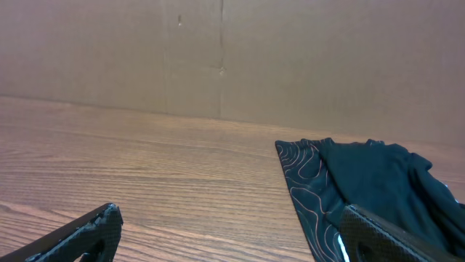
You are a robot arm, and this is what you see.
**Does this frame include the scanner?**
no

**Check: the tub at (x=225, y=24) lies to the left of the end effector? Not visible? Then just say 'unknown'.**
unknown

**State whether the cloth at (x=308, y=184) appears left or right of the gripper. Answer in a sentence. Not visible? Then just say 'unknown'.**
I'm going with right.

